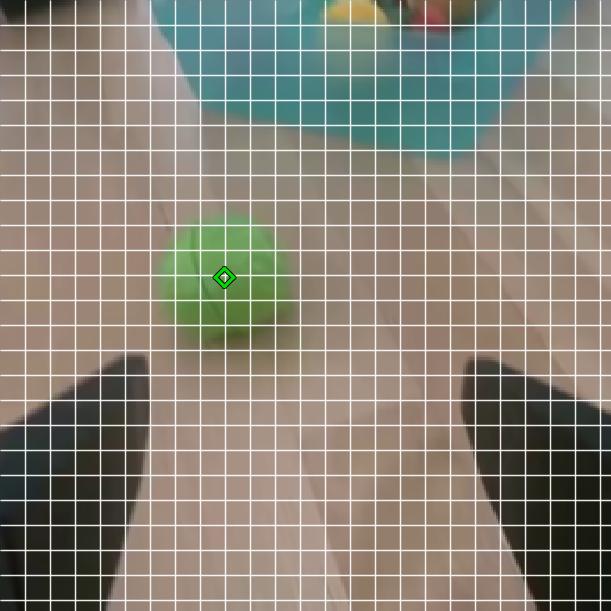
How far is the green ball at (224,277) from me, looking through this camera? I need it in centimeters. 23.7 centimeters
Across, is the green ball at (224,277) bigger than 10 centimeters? no
